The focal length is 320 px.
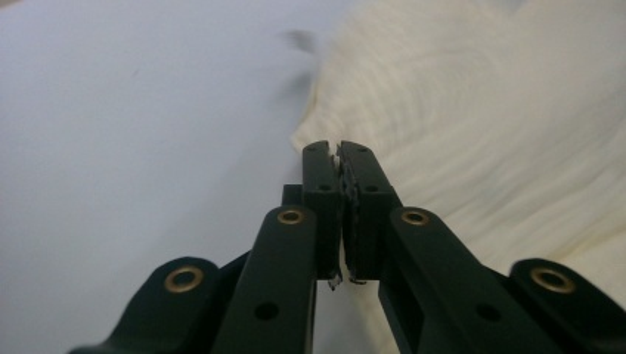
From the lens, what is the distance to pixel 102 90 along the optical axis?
0.685 feet

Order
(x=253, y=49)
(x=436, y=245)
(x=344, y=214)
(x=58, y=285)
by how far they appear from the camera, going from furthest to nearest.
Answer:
(x=253, y=49) → (x=58, y=285) → (x=344, y=214) → (x=436, y=245)

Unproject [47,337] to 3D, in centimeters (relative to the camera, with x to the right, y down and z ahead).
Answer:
(-11.5, 6.9, 13.8)

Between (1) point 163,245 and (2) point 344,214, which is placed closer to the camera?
(2) point 344,214

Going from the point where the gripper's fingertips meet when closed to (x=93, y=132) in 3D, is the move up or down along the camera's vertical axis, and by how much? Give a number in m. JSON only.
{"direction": "up", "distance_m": 0.029}

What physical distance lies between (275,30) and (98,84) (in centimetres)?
12.8

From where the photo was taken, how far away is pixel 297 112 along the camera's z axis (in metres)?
0.203

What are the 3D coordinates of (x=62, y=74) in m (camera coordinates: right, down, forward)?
(-0.170, -0.070, 0.215)

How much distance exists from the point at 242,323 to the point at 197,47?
22.6cm

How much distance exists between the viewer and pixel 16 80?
21.1cm

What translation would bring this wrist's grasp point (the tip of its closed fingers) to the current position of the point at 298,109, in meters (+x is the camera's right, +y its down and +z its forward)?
(-0.019, -0.045, 0.093)

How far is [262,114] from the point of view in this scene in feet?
0.664

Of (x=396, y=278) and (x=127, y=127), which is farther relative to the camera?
(x=127, y=127)

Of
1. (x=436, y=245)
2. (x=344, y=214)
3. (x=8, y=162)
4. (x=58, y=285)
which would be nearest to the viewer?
(x=436, y=245)

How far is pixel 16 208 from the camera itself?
0.167m

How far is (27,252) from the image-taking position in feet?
0.509

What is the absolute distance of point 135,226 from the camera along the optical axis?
0.164 meters

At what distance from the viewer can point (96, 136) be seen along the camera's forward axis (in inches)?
7.51

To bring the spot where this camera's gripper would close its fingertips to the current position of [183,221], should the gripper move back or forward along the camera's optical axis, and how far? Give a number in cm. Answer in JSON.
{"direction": "forward", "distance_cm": 5.5}

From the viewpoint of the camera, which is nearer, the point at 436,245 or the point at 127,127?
the point at 436,245

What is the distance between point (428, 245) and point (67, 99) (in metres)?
0.237

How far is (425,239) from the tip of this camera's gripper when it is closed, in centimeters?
4.6

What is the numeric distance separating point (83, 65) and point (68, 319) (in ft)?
0.553

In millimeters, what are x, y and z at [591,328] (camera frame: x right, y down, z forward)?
(45, 24, 51)

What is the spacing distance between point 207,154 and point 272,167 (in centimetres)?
3.9

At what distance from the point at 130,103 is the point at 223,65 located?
6.5 centimetres

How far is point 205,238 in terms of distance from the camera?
16.2cm
